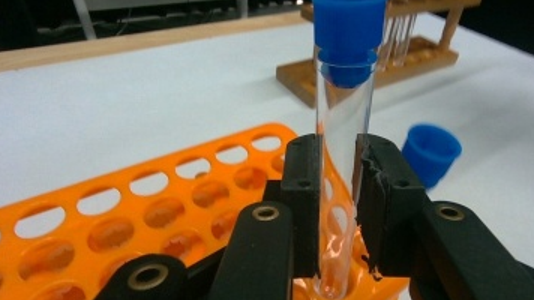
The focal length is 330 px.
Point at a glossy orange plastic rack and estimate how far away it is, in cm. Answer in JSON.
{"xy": [161, 207], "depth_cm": 15.3}
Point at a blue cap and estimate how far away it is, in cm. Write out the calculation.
Pixel: (432, 149)
Edge pixels: (408, 131), (447, 170)
Size in pixels = √((447 - 408)² + (170 - 131)²) = 55 px
Actual size ≈ 1.6 cm
Depth = focal length · actual size / size in pixels = 330 · 1.6 / 55 = 9.6 cm
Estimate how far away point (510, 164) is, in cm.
28.2
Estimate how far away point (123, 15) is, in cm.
187.8
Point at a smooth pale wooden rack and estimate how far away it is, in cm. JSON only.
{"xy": [429, 56], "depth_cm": 41.2}
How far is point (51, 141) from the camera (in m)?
0.244
